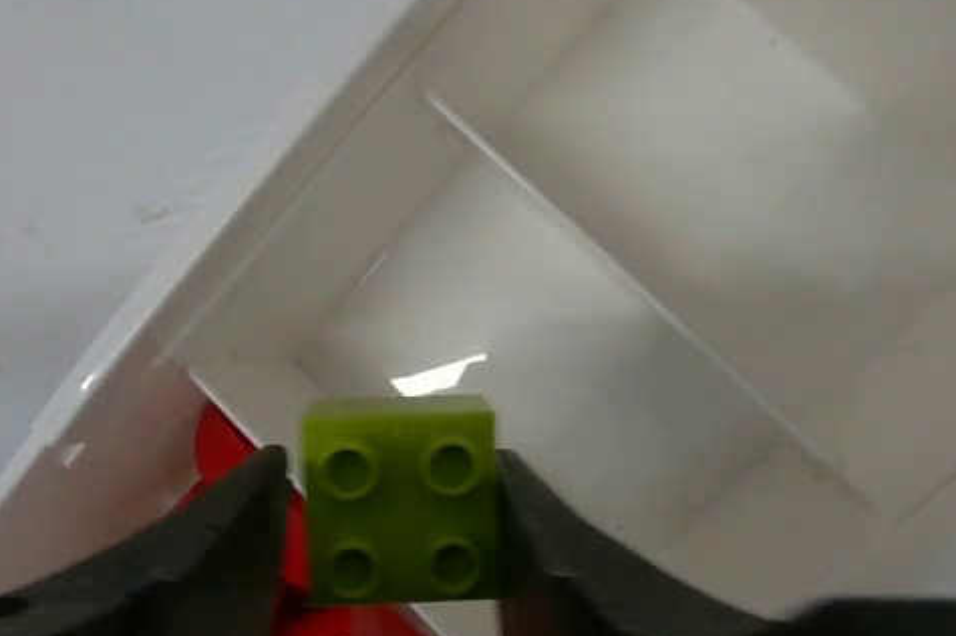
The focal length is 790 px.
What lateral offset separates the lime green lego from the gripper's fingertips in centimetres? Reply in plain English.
It's 0.4 centimeters to the right.
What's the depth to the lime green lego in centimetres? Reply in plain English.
It's about 12.8 centimeters away.
